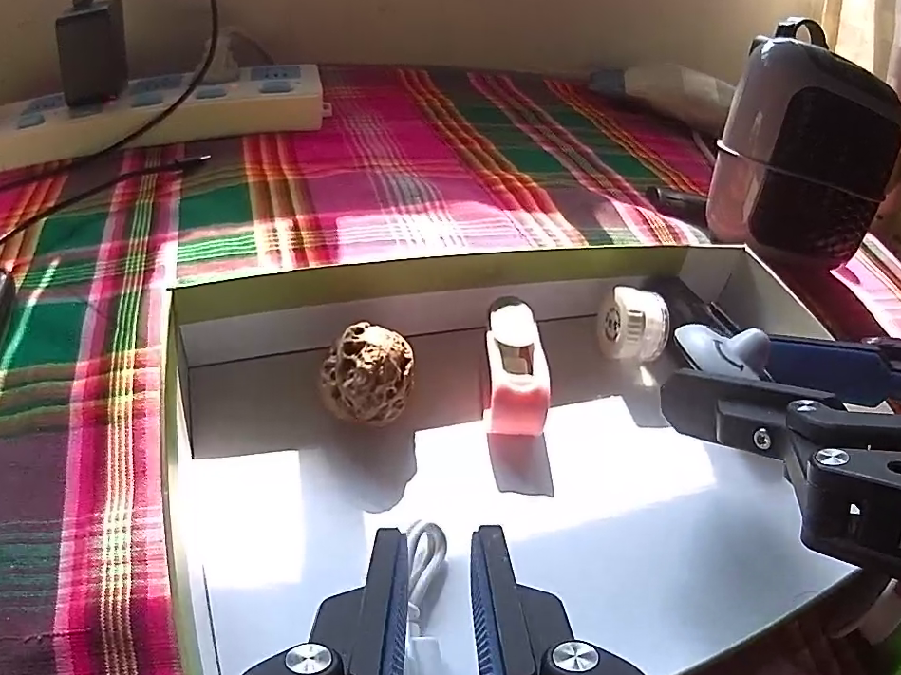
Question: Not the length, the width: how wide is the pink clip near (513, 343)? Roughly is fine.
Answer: Approx. 2 centimetres.

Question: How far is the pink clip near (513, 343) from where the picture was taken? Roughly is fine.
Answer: Approx. 19 centimetres.

